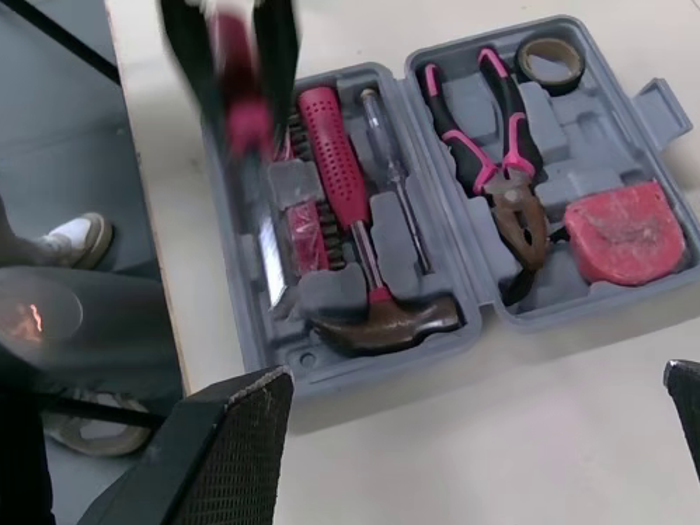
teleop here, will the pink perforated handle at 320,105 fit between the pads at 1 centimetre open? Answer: No
